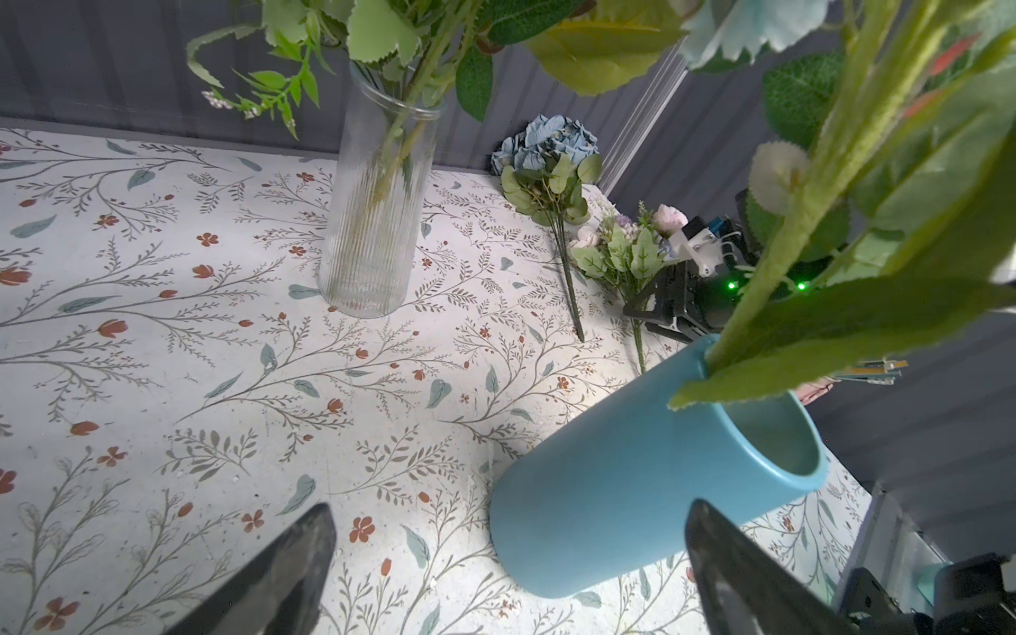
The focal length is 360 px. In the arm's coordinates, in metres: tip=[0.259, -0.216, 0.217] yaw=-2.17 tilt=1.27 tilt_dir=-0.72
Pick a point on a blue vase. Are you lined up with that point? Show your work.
Blue vase: pixel (590, 504)
Spot straight below the gripper: (383, 624)
Offset right in the image ≈ 0.083 m
Offset up in the image ≈ 0.040 m
Image right, in the arm's axes = (cos(yaw), sin(yaw)) = (cos(-2.17), sin(-2.17)) = (-0.564, -0.826)
Image up, in the arm's axes = (-sin(yaw), cos(yaw)) = (0.826, -0.564)
Move = offset right × image right + offset up × image up = 0.083 × (-0.564, -0.826) + 0.040 × (0.826, -0.564) = (-0.014, -0.091) m
Goal = tip + move = (0.259, -0.216) + (-0.014, -0.091) = (0.245, -0.307) m
Length of the move = √((-0.014)² + (-0.091)²) = 0.092 m
Lined up (within 0.02 m)? 0.092 ≥ 0.02, so no
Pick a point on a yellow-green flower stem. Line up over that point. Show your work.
Yellow-green flower stem: pixel (876, 89)
Spot straight below the gripper: (383, 624)
Offset right in the image ≈ 0.055 m
Offset up in the image ≈ 0.069 m
Image right, in the arm's axes = (cos(yaw), sin(yaw)) = (cos(-2.17), sin(-2.17)) = (-0.564, -0.826)
Image up, in the arm's axes = (-sin(yaw), cos(yaw)) = (0.826, -0.564)
Move = offset right × image right + offset up × image up = 0.055 × (-0.564, -0.826) + 0.069 × (0.826, -0.564) = (0.026, -0.084) m
Goal = tip + move = (0.259, -0.216) + (0.026, -0.084) = (0.285, -0.300) m
Length of the move = √(0.026² + (-0.084)²) = 0.088 m
Lined up before moving (within 0.02 m)? 0.088 ≥ 0.02, so no
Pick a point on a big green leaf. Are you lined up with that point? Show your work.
Big green leaf: pixel (601, 49)
Spot straight below the gripper: (383, 624)
Offset right in the image ≈ 0.043 m
Offset up in the image ≈ 0.269 m
Image right, in the arm's axes = (cos(yaw), sin(yaw)) = (cos(-2.17), sin(-2.17)) = (-0.564, -0.826)
Image up, in the arm's axes = (-sin(yaw), cos(yaw)) = (0.826, -0.564)
Move = offset right × image right + offset up × image up = 0.043 × (-0.564, -0.826) + 0.269 × (0.826, -0.564) = (0.198, -0.187) m
Goal = tip + move = (0.259, -0.216) + (0.198, -0.187) = (0.457, -0.403) m
Length of the move = √(0.198² + (-0.187)²) = 0.272 m
Lined up (within 0.02 m)? 0.272 ≥ 0.02, so no
